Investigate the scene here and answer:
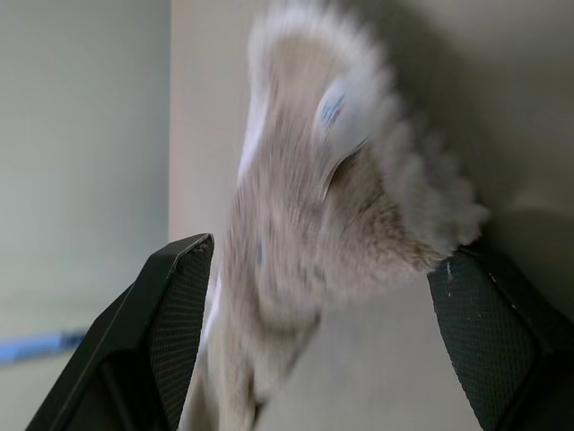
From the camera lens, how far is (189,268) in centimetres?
8.0

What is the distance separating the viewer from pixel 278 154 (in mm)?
123

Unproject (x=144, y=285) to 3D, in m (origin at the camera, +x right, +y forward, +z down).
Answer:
(-0.026, 0.068, 0.013)

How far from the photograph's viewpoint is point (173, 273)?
0.070m

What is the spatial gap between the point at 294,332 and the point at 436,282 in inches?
3.07

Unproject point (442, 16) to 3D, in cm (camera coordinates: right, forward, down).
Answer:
(4.0, 8.6, -4.9)

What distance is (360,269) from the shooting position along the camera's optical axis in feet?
0.287

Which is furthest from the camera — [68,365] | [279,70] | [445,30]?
[279,70]

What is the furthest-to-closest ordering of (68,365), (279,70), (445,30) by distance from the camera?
(279,70) > (445,30) > (68,365)

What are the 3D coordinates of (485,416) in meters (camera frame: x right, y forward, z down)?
(0.041, 0.070, 0.040)

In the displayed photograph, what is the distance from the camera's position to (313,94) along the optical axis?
0.350 ft

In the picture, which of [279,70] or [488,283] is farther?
[279,70]

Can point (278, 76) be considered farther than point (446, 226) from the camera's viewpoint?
Yes

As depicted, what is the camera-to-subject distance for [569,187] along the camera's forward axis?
0.237ft

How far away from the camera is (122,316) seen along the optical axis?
0.061m

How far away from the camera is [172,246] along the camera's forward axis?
84 millimetres

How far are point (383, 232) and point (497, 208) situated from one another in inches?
1.04

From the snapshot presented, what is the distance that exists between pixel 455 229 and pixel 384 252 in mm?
16

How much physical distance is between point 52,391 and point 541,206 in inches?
3.89

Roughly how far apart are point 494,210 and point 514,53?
0.118 feet

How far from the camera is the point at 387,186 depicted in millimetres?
77

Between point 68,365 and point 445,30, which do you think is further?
point 445,30
